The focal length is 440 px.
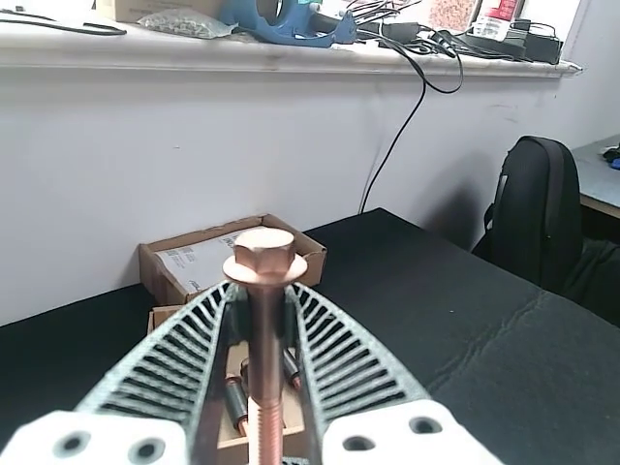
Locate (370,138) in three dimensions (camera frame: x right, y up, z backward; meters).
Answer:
(0.112, 0.140, -0.704)

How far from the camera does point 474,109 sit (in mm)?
913

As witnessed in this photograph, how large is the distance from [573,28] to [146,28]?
1.137m

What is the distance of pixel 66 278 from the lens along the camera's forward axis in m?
0.438

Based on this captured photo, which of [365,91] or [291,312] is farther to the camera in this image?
[365,91]

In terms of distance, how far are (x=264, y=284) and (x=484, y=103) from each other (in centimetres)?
95.7

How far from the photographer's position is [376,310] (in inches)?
21.57

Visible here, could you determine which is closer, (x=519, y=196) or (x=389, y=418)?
(x=389, y=418)

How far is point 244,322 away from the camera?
12.0 cm

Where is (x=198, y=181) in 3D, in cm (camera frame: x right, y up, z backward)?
(-11.7, 5.0, -50.1)

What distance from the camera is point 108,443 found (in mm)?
69

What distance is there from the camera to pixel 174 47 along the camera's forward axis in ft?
1.217

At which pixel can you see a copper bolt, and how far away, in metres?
(264,349), 0.125 metres

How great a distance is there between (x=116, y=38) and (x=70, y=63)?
0.039 m

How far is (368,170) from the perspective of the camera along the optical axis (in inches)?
29.07

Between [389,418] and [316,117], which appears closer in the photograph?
[389,418]

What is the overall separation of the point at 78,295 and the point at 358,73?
42.9cm

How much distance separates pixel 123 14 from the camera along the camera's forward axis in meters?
0.386
